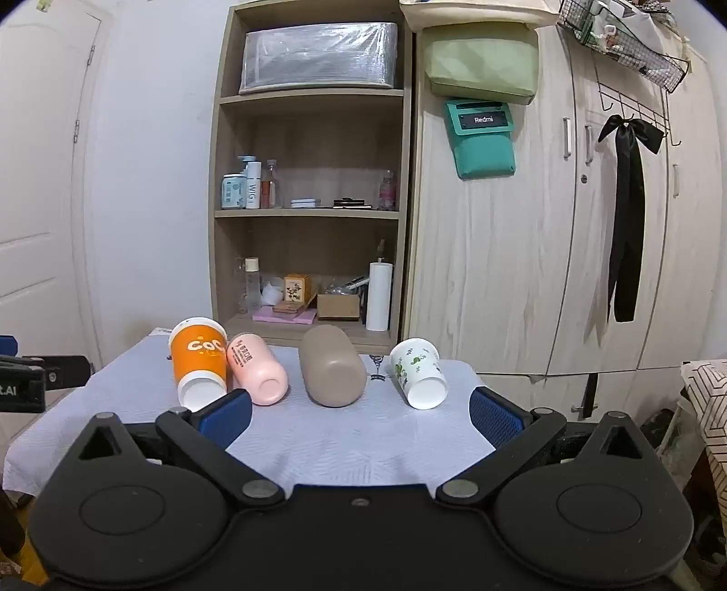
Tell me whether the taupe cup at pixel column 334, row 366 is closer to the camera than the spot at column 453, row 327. yes
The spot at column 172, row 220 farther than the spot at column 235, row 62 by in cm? 46.4
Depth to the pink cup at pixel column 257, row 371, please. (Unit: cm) 38.3
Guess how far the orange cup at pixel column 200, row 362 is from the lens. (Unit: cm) 37.1
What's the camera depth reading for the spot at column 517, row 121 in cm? 60.7
